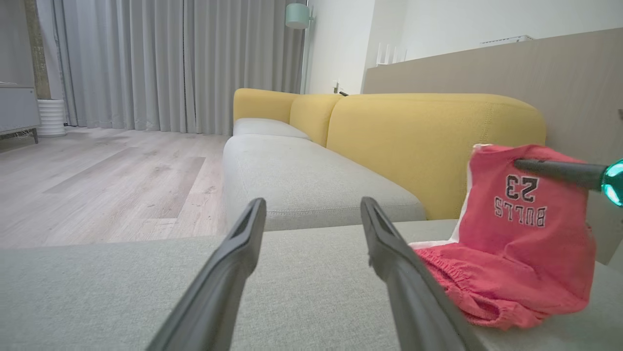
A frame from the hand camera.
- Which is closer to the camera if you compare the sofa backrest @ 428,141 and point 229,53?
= sofa backrest @ 428,141
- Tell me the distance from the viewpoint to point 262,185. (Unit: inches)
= 26.2
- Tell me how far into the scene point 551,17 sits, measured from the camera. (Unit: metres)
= 0.896
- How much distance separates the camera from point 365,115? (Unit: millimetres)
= 1196
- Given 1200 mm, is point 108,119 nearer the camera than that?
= No.
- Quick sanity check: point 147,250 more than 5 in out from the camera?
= Yes.
